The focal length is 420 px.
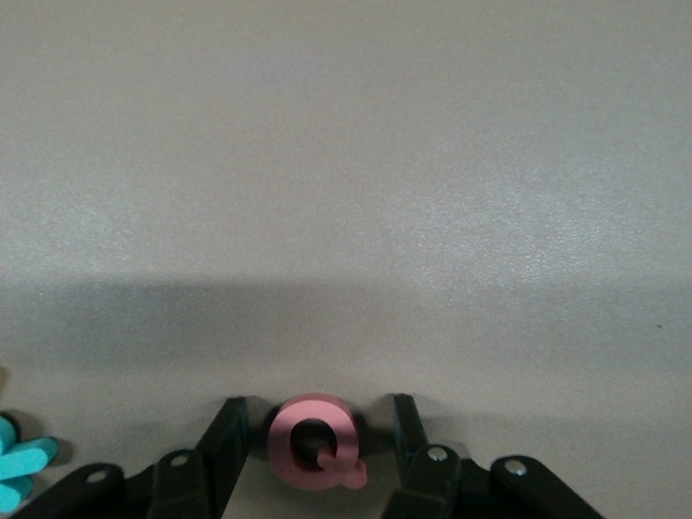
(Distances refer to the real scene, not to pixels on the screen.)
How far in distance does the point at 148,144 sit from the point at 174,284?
5.5 cm

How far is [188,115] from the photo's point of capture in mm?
159

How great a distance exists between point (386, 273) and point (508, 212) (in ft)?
0.17

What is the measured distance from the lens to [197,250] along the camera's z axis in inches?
6.17

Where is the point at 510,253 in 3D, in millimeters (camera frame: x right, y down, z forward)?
(61, -3, 157)

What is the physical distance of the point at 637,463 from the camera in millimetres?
153

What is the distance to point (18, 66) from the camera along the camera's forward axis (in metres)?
0.16

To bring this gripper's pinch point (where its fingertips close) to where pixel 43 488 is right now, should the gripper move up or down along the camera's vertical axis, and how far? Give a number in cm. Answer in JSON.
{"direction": "down", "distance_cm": 2.4}

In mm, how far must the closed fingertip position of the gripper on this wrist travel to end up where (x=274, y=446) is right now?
23

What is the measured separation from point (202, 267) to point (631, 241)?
0.16 m

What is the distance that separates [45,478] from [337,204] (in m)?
0.15

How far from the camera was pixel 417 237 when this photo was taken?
0.16 metres

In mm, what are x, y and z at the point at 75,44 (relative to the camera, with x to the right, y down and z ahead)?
(-105, -83, 160)

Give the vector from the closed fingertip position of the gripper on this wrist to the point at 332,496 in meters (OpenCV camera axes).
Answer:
(0.005, 0.027, -0.011)

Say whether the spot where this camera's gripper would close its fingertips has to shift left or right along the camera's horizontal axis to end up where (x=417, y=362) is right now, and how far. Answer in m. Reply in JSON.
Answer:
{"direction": "right", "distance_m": 0.037}

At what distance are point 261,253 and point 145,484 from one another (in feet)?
0.27

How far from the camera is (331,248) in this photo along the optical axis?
0.514 feet

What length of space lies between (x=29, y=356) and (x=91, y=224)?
0.178 feet

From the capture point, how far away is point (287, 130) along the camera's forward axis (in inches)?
6.25

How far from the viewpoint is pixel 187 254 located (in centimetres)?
15.7

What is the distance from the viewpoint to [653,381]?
0.507 feet

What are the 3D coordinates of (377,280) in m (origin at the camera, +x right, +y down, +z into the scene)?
(0.011, 0.007, 0.156)
